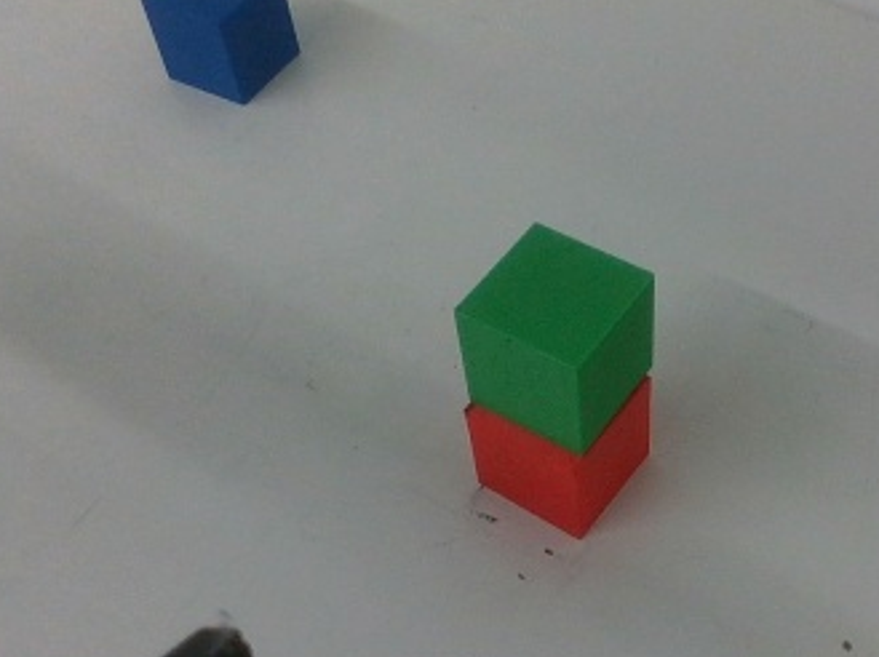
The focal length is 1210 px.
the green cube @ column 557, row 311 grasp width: 7 centimeters
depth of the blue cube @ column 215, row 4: 60 centimeters
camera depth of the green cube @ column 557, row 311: 40 centimeters
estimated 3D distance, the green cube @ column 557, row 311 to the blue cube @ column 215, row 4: 31 centimeters
